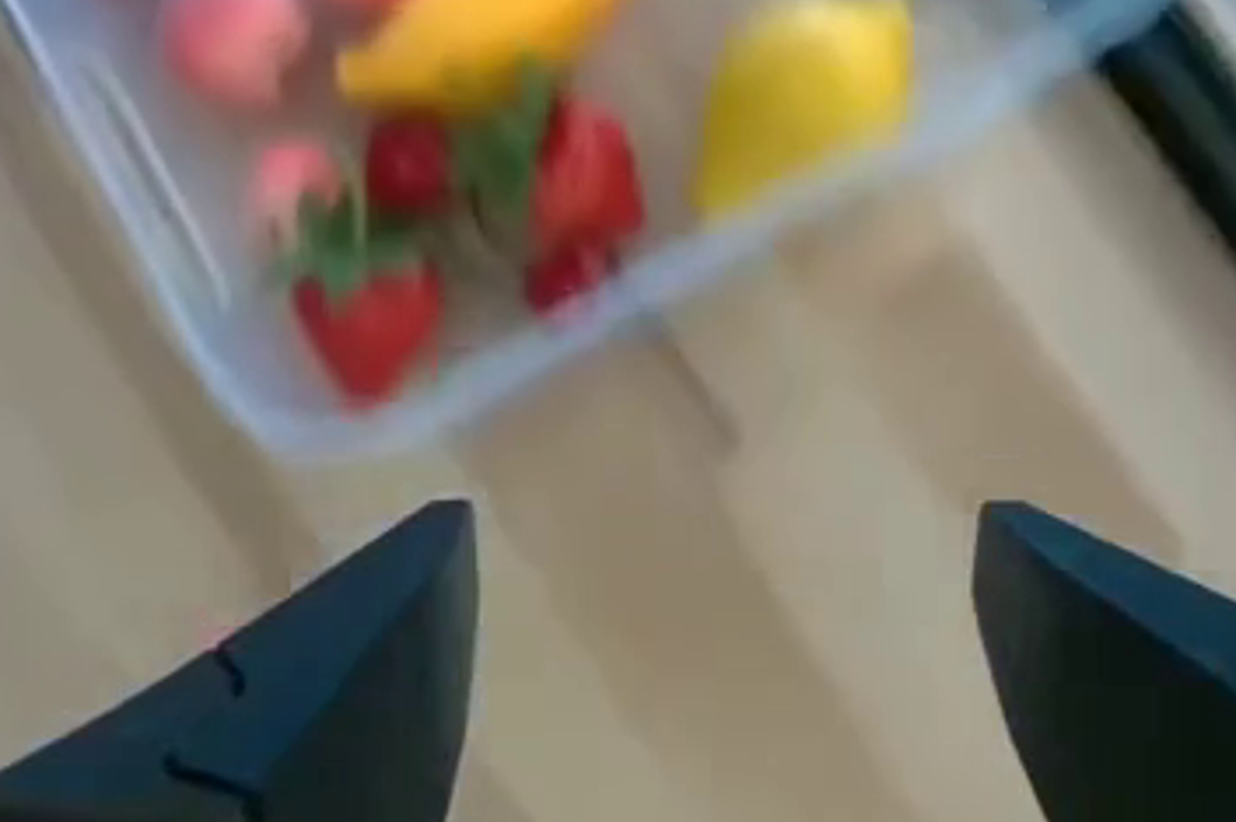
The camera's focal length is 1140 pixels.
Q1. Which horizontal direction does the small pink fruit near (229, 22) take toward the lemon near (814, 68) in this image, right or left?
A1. right

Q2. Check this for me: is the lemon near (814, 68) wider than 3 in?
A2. no

